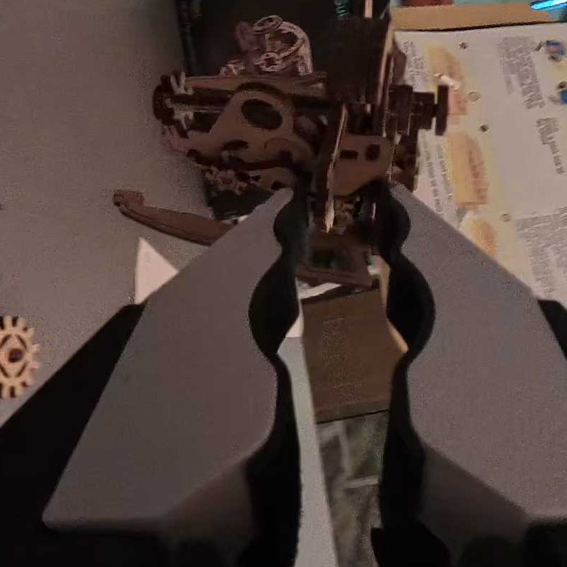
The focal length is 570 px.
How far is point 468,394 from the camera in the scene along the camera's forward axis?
77 mm

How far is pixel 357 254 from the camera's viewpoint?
0.504 ft

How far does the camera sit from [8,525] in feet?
0.23

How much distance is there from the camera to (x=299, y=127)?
0.14 m

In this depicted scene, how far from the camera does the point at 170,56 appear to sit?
0.45 metres

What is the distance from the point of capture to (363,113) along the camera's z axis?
137 millimetres

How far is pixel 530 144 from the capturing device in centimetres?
50.3

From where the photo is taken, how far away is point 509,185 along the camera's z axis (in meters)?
0.49
